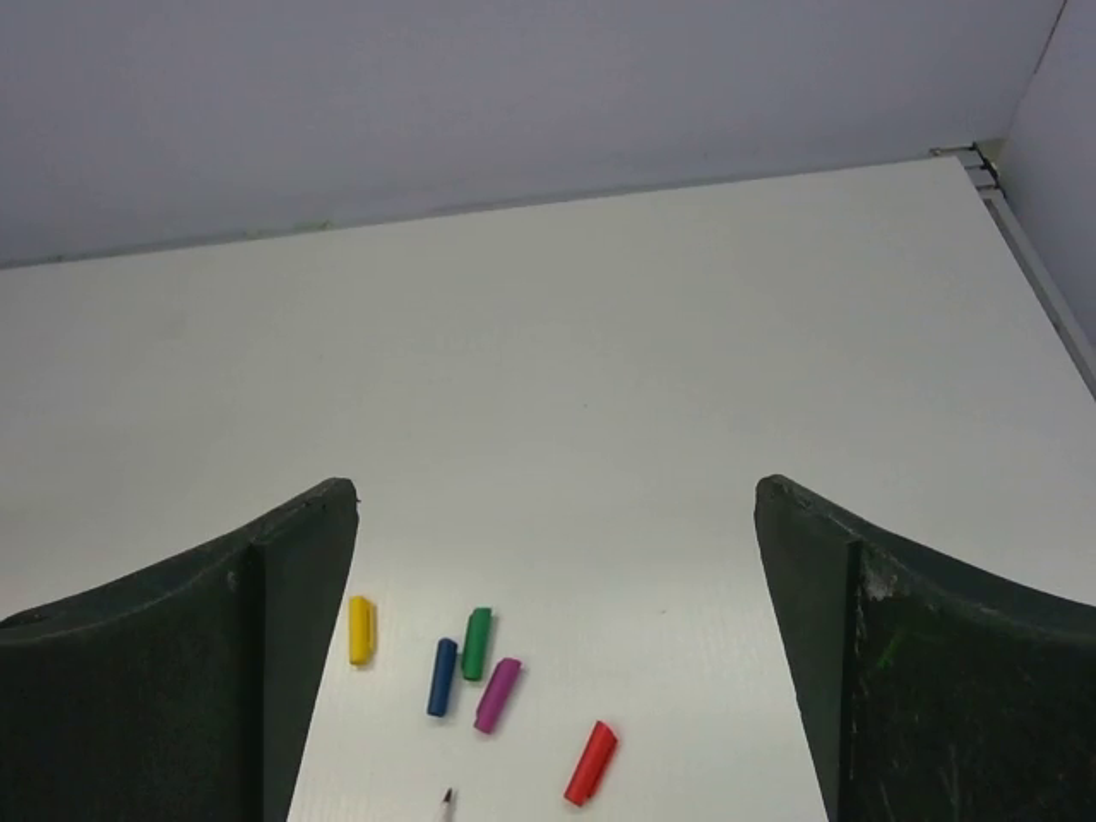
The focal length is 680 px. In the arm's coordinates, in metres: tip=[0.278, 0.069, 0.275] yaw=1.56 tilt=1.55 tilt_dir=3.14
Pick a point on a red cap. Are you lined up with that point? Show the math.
Red cap: pixel (588, 774)
Where the gripper would land, going straight down: (638, 748)
Offset right in the image ≈ -0.026 m
Offset up in the image ≈ -0.013 m
Image right, in the arm's axes = (cos(yaw), sin(yaw)) = (cos(1.56), sin(1.56)) = (0.011, 1.000)
Image up, in the arm's axes = (-sin(yaw), cos(yaw)) = (-1.000, 0.011)
Move = offset right * image right + offset up * image up = -0.026 * (0.011, 1.000) + (-0.013) * (-1.000, 0.011) = (0.013, -0.026) m
Target = tip + move = (0.278, 0.069) + (0.013, -0.026) = (0.291, 0.043) m
Distance to move = sqrt(0.013^2 + (-0.026)^2) = 0.029 m
Lined up (within 0.02 m)? 0.029 >= 0.02, so no
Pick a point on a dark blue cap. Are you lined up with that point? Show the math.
Dark blue cap: pixel (447, 649)
Where the gripper would land, going straight down: (638, 748)
Offset right in the image ≈ -0.107 m
Offset up in the image ≈ 0.054 m
Image right, in the arm's axes = (cos(yaw), sin(yaw)) = (cos(1.56), sin(1.56)) = (0.011, 1.000)
Image up, in the arm's axes = (-sin(yaw), cos(yaw)) = (-1.000, 0.011)
Move = offset right * image right + offset up * image up = -0.107 * (0.011, 1.000) + 0.054 * (-1.000, 0.011) = (-0.055, -0.106) m
Target = tip + move = (0.278, 0.069) + (-0.055, -0.106) = (0.223, -0.037) m
Distance to move = sqrt((-0.055)^2 + (-0.106)^2) = 0.119 m
Lined up (within 0.02 m)? 0.119 >= 0.02, so no
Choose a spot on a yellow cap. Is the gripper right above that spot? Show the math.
Yellow cap: pixel (363, 612)
Where the gripper would land, going straight down: (638, 748)
Offset right in the image ≈ -0.164 m
Offset up in the image ≈ 0.081 m
Image right, in the arm's axes = (cos(yaw), sin(yaw)) = (cos(1.56), sin(1.56)) = (0.011, 1.000)
Image up, in the arm's axes = (-sin(yaw), cos(yaw)) = (-1.000, 0.011)
Move = offset right * image right + offset up * image up = -0.164 * (0.011, 1.000) + 0.081 * (-1.000, 0.011) = (-0.083, -0.163) m
Target = tip + move = (0.278, 0.069) + (-0.083, -0.163) = (0.195, -0.094) m
Distance to move = sqrt((-0.083)^2 + (-0.163)^2) = 0.183 m
Lined up (within 0.02 m)? 0.183 >= 0.02, so no
